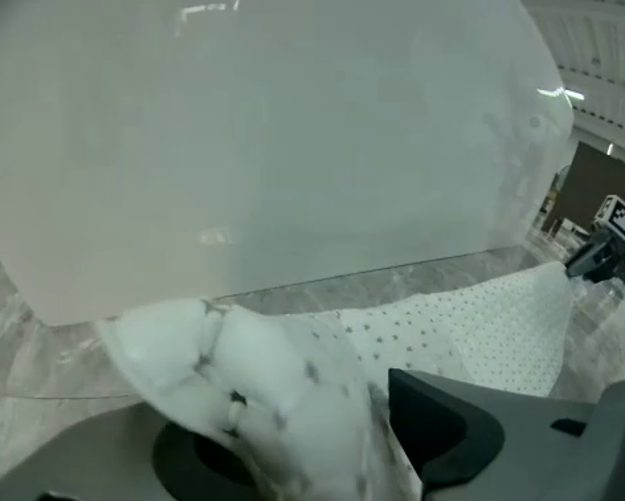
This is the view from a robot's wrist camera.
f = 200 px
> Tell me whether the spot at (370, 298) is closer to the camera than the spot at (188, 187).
no
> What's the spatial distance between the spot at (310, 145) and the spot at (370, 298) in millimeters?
209 millimeters
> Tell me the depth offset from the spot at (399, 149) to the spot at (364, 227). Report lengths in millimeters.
48 millimeters
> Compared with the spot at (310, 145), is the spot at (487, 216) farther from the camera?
yes
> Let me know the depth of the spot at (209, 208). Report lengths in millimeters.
194 millimeters
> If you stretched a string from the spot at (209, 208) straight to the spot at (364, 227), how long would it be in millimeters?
194 millimeters
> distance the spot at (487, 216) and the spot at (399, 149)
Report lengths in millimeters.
350 millimeters
